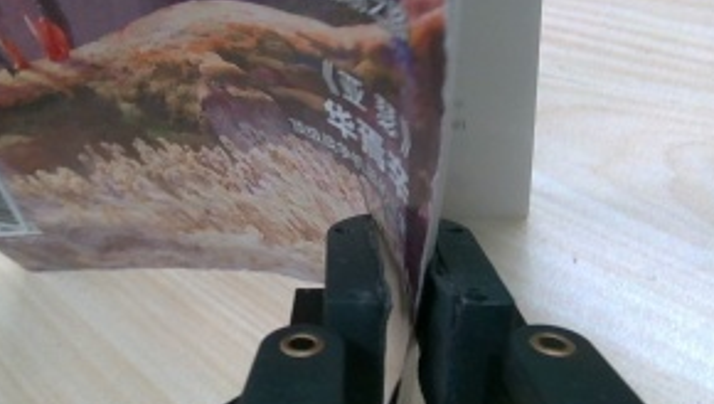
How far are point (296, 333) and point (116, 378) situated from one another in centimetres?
12.3

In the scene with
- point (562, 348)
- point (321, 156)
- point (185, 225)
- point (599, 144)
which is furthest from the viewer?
point (599, 144)

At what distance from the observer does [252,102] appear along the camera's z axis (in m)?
0.089

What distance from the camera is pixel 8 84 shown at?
0.093 metres

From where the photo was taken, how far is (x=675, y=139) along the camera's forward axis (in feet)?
0.567

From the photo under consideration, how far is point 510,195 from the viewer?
0.518 ft

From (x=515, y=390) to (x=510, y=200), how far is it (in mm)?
100

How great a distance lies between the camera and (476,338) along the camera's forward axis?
7.3cm

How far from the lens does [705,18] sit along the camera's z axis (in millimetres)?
201

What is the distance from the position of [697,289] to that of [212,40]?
0.137m

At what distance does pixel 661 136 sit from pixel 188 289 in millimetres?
164

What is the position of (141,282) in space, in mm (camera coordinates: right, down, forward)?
(-76, 28, 187)

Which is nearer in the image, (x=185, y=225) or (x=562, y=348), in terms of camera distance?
(x=562, y=348)

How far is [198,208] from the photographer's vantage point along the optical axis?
0.138 meters

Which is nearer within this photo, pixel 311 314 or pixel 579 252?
pixel 311 314

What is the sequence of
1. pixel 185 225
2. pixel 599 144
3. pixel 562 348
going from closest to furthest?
pixel 562 348 → pixel 185 225 → pixel 599 144

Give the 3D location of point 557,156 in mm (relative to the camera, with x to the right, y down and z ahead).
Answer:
(66, -15, 179)

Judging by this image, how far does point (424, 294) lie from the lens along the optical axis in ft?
0.277

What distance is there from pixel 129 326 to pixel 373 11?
152 millimetres

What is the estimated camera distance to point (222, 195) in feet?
0.416

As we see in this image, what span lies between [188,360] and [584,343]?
0.129 meters

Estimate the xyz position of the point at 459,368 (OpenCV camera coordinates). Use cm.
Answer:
(1.4, 2.3, 7.4)

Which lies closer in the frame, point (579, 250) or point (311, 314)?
point (311, 314)
